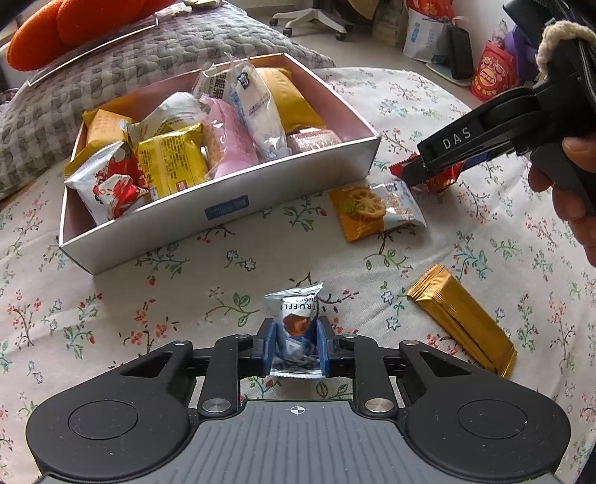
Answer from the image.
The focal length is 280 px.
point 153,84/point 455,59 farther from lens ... point 455,59
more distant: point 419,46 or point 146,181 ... point 419,46
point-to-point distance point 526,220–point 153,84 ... 17 inches
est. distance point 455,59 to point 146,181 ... 64 inches
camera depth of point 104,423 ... 2 inches
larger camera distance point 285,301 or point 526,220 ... point 526,220
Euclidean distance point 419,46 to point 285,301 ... 68 inches
